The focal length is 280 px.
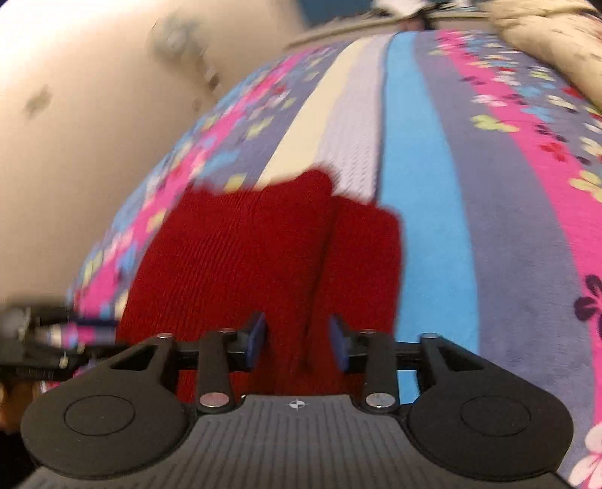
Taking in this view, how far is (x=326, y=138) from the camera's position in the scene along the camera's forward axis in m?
0.475

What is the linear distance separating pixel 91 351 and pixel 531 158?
0.559m

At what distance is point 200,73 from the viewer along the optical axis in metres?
1.758

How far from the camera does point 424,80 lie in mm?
541

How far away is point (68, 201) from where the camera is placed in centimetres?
107.1

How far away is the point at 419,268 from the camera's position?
0.249 meters

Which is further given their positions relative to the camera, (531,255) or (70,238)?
(70,238)

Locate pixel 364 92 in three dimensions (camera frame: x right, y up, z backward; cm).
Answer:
(15.3, 37.5, -57.7)

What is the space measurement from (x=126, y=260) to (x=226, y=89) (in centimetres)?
195.4

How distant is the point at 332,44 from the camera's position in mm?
1140

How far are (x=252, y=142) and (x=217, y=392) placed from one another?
0.596m

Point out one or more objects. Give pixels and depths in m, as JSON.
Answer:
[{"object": "pale wall", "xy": [75, 132], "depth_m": 1.058}]

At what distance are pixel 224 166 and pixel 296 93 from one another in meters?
0.358

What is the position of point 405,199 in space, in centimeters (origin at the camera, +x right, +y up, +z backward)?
(12.5, 6.1, -31.2)

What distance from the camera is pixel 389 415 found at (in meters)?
0.053

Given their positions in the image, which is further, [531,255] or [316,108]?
[316,108]

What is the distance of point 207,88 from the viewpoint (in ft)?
6.239

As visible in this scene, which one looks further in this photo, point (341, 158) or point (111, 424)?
point (341, 158)
